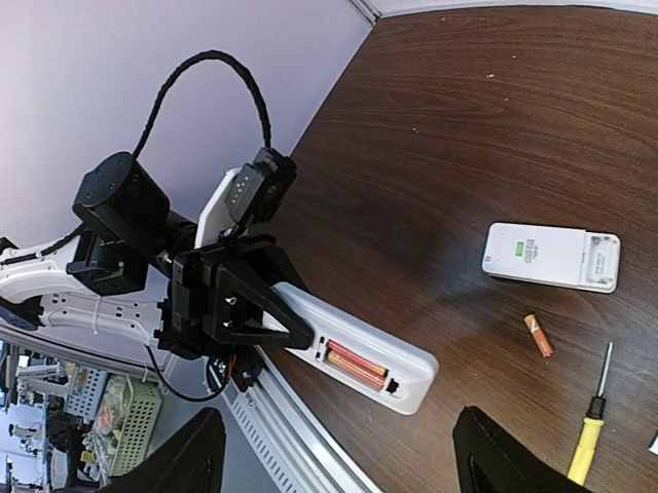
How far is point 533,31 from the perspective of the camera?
393 mm

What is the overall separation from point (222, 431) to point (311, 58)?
0.76 metres

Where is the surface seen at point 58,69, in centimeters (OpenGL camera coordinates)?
(-47.3, 30.1, -41.4)

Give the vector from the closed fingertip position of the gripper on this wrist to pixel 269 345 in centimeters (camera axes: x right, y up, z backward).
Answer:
(-4.7, -1.7, -14.5)

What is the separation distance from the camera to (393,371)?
203 mm

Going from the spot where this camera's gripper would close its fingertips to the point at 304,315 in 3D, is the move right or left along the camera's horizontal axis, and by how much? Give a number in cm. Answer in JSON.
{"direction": "left", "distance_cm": 2.1}

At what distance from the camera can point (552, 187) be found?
0.32 meters

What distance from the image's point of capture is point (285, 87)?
0.68 metres

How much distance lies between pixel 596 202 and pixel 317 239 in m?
0.39

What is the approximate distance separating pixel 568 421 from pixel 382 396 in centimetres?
18.6

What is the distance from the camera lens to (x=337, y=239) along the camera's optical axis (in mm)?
511

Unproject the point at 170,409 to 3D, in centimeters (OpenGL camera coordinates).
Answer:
(-36.7, -37.0, -66.3)

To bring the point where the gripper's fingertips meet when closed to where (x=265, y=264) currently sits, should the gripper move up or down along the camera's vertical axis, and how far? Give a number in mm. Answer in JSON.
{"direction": "up", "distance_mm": 39}

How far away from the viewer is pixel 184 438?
72 millimetres

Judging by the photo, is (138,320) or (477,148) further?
(138,320)

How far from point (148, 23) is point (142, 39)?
0.03 m

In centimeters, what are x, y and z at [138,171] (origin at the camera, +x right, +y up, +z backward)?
(-15.3, 5.8, -24.1)

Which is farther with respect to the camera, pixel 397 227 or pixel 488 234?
pixel 397 227

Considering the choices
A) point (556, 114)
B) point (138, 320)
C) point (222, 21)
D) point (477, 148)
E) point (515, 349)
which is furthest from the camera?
point (222, 21)

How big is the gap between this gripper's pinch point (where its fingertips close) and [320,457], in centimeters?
36.5

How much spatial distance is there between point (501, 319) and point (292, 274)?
210 mm

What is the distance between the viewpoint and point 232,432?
50.5 cm

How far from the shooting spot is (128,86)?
0.50 m

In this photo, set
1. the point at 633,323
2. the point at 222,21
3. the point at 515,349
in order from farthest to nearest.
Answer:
the point at 222,21 > the point at 515,349 > the point at 633,323

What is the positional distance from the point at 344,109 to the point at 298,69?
16.8 cm

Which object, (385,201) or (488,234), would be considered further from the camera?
(385,201)

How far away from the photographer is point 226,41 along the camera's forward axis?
22.75 inches
